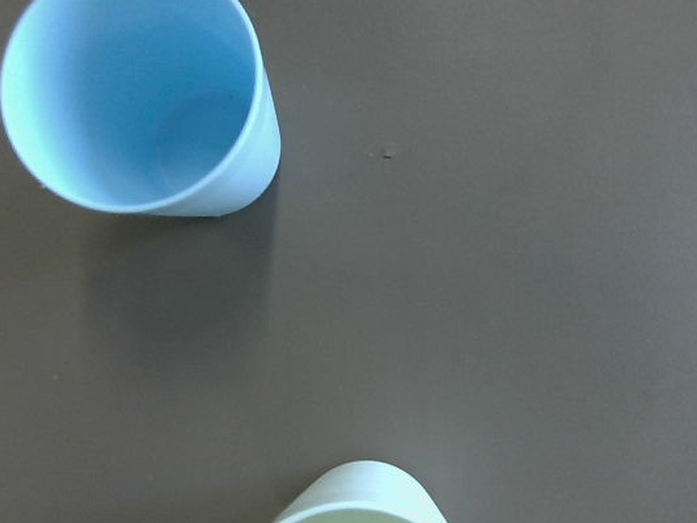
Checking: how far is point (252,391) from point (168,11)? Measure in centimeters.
Approx. 14.7 centimeters
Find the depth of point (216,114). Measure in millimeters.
Approx. 260 millimeters
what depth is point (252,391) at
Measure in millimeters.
Approx. 253 millimeters
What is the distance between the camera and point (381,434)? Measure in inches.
Approx. 9.7 inches
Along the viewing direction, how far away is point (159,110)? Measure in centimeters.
Approx. 25.1 centimeters
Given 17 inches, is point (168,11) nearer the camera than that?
Yes
